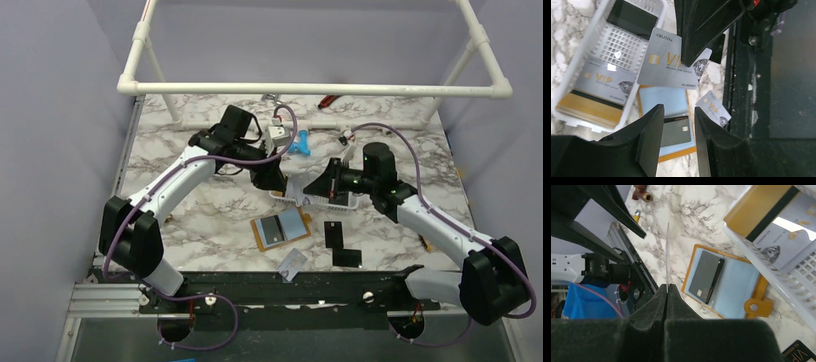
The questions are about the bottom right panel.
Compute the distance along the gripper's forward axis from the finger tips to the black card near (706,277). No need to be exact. 11 cm
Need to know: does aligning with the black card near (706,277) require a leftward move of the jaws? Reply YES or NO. NO
